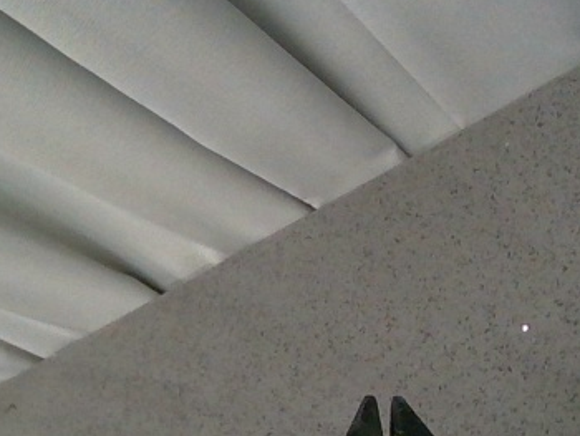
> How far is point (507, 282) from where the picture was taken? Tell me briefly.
Its depth is about 347 mm.
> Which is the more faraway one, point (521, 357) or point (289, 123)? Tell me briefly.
My answer is point (289, 123).
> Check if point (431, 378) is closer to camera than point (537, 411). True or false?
False
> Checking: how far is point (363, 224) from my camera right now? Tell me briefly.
About 444 mm from the camera.
